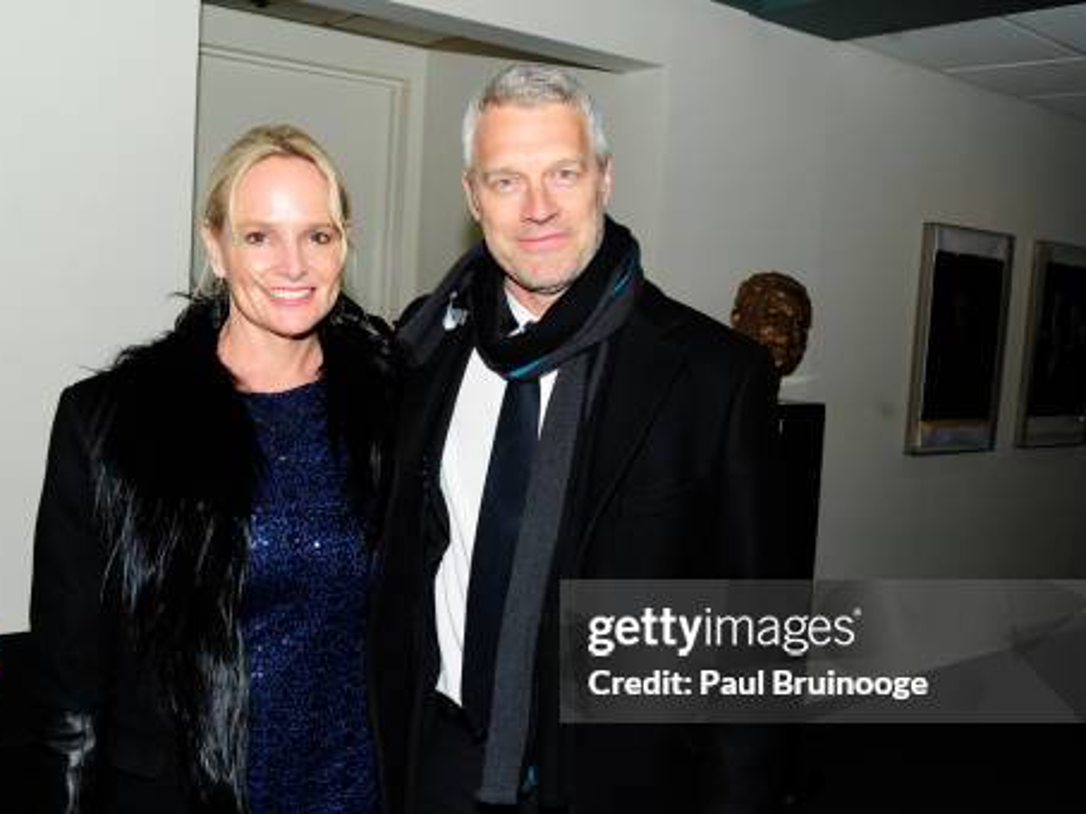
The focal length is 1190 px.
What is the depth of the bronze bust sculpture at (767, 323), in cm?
409.4
